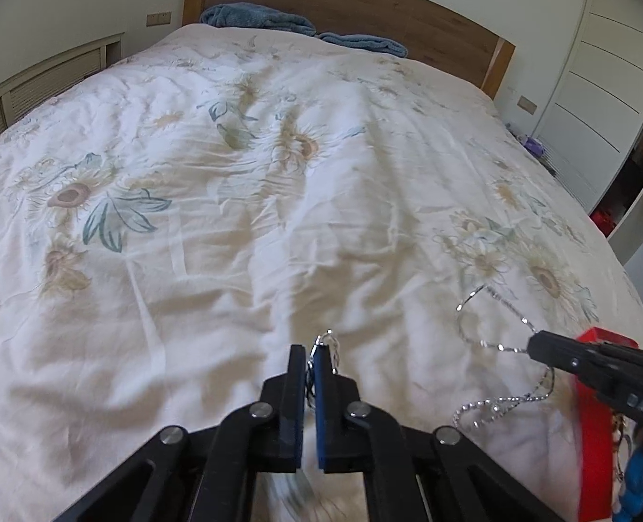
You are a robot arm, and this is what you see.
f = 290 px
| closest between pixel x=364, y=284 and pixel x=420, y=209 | pixel x=364, y=284 |
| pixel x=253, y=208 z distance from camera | 235 mm |
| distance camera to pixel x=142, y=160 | 245 mm |
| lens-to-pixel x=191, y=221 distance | 201 mm |
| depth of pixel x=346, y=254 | 207 mm |
